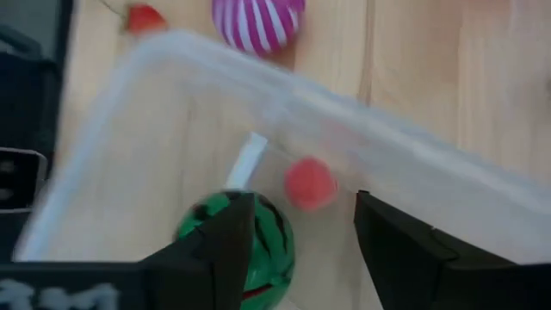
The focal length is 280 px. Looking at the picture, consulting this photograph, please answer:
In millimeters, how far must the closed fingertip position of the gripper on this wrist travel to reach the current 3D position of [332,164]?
57

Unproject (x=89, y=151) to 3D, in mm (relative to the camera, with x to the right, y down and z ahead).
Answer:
(-136, -4, 202)

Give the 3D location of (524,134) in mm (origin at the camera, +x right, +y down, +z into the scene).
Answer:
(126, -11, 140)

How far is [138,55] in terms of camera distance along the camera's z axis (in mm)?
201

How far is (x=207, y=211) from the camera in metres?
0.125

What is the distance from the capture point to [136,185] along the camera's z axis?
190mm

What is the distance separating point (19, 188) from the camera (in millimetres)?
188

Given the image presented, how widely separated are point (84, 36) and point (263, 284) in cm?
22.7

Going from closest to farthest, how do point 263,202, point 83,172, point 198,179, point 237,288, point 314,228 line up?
point 237,288 < point 263,202 < point 314,228 < point 198,179 < point 83,172

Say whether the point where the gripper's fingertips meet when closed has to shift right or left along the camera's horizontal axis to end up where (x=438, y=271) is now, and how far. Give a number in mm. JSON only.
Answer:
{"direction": "right", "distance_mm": 23}

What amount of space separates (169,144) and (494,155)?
19.0 cm

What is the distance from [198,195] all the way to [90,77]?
0.127 metres

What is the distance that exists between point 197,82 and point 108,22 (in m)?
0.093

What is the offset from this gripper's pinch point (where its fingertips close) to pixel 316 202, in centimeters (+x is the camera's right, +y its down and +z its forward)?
(1.2, 0.7, 4.7)

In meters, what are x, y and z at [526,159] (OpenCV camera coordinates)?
(0.126, 0.002, 0.139)

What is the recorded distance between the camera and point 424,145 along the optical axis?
0.493ft

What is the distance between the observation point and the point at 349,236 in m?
0.155

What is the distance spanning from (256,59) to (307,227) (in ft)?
0.358

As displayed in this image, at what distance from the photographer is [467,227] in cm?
14.2

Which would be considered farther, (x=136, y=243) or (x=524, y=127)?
(x=136, y=243)

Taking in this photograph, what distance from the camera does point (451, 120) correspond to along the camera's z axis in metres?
0.148

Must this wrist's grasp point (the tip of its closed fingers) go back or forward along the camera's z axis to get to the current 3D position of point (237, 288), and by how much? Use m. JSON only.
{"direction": "back", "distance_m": 0.029}

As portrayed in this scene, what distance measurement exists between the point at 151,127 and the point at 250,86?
75 mm

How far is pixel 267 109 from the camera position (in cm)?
17.3

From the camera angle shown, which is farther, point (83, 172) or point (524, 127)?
point (83, 172)

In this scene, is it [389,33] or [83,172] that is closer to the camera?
[389,33]

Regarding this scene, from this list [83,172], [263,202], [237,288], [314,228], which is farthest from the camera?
[83,172]
